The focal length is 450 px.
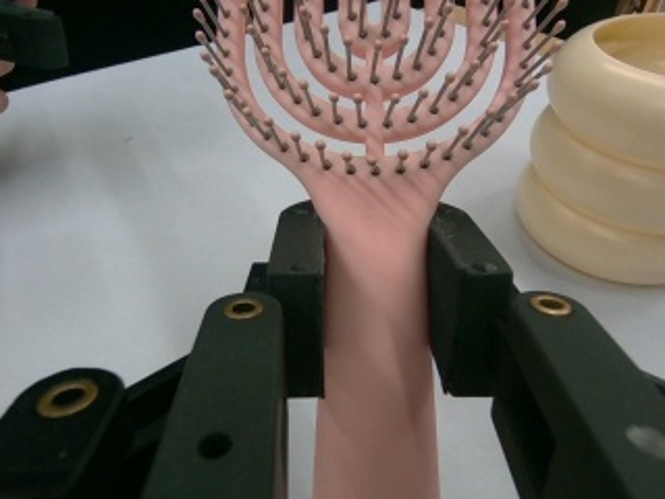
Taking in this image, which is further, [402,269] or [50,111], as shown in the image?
[50,111]

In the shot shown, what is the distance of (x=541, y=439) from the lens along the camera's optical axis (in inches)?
2.53

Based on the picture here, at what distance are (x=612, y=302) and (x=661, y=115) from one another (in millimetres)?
92

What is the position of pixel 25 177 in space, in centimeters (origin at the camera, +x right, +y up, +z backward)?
(-21.1, 4.9, -31.2)

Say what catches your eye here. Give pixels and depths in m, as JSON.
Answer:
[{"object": "pink hairbrush", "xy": [377, 156], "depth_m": 0.089}, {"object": "cream ribbed cup", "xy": [661, 146], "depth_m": 0.166}]

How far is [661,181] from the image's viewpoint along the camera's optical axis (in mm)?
178

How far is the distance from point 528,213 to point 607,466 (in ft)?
0.690

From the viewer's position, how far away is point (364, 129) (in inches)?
3.58

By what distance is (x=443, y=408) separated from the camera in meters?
0.181

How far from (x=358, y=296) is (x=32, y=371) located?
18.5 cm

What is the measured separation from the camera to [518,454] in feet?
0.230

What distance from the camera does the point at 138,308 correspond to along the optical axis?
8.85 inches

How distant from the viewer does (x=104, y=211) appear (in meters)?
0.282

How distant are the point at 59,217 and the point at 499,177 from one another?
278mm

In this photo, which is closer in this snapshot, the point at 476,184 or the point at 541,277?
the point at 541,277

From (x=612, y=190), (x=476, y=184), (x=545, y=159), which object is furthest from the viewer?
(x=476, y=184)

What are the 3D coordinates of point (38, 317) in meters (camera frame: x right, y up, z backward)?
(-0.145, -0.033, -0.223)

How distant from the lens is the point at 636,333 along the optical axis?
20.1 cm
